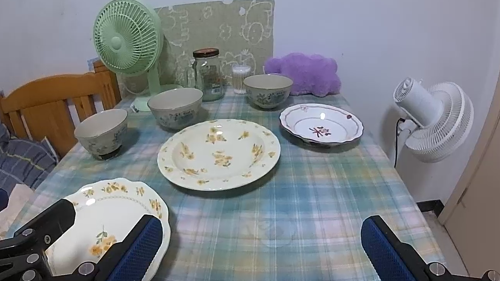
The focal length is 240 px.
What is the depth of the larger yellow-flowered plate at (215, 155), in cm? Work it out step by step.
Physical size ≈ 20.2 cm
Edges: (158, 165), (279, 145)
Size in pixels = √((279 − 158)² + (165 − 145)²) = 123 px
Distance = focal length × physical size / size in pixels = 240 × 20.2 / 123 = 39.4 cm
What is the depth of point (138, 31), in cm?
44.9
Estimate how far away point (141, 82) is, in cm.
74.2
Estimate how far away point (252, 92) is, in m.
0.548
